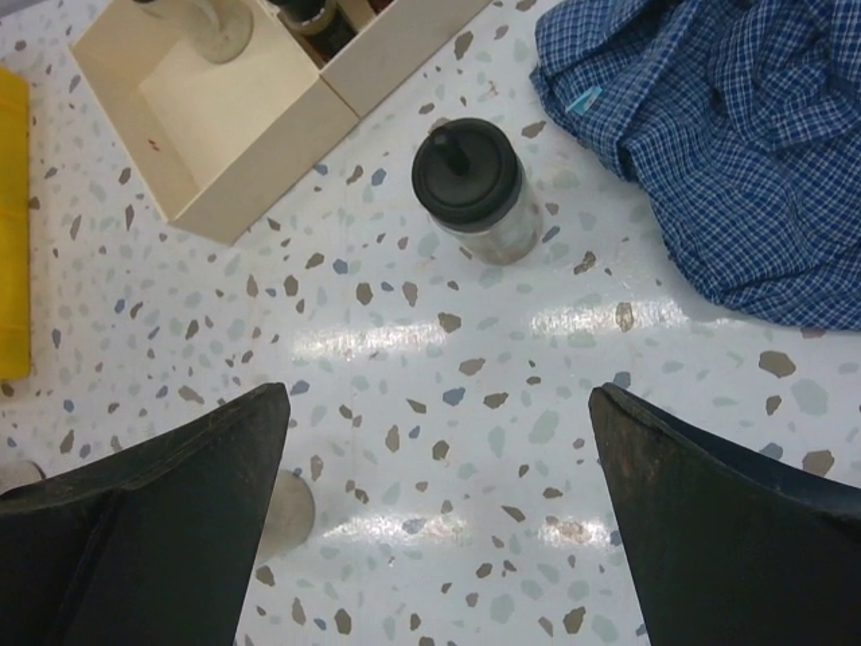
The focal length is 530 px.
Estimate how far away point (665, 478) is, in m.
0.100
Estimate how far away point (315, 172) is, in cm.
46.5
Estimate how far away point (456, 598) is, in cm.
38.6
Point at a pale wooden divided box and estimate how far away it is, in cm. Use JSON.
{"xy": [219, 137], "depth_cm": 49.9}
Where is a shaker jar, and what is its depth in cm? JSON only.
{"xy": [471, 185], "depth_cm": 30.0}
